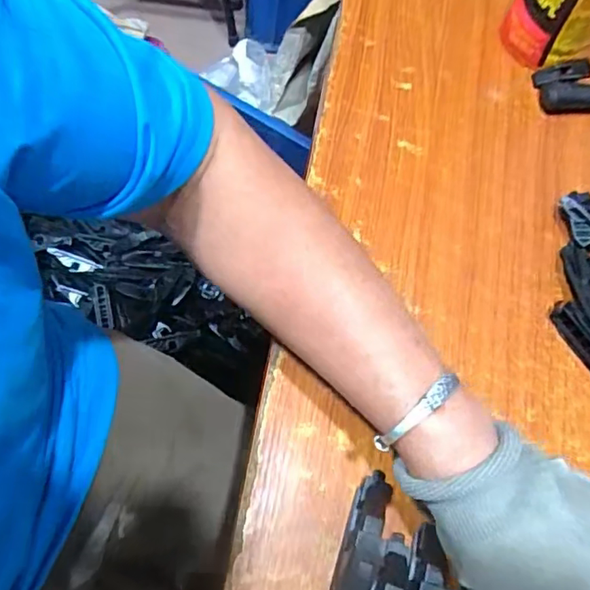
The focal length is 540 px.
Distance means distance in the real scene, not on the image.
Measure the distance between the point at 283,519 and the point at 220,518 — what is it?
123mm

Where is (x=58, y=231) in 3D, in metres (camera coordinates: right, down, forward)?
(-0.321, -0.086, 0.715)

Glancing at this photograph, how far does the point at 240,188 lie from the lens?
0.274 metres

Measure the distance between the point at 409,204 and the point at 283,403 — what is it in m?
0.181

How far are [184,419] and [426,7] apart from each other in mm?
409

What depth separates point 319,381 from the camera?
1.145 ft

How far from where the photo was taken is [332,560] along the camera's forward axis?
307 millimetres

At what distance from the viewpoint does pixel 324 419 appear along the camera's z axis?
339 millimetres

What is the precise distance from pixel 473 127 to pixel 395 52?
0.299 feet

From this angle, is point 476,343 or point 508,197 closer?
point 476,343

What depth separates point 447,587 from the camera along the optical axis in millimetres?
291

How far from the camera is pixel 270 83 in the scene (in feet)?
3.397

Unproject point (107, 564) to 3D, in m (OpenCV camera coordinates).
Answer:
(-0.143, 0.206, 0.389)

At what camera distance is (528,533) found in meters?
0.252

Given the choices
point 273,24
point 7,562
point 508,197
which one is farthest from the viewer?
point 273,24

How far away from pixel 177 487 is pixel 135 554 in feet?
0.196

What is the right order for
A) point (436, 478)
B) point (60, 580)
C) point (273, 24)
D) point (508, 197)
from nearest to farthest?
point (436, 478), point (60, 580), point (508, 197), point (273, 24)

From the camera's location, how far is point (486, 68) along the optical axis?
1.560ft

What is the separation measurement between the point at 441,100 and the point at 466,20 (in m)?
0.096

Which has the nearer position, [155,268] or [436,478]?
[436,478]

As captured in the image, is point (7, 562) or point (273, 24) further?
point (273, 24)

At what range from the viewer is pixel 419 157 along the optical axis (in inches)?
16.96

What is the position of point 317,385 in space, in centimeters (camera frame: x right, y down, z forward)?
(1.4, 5.9, 34.7)
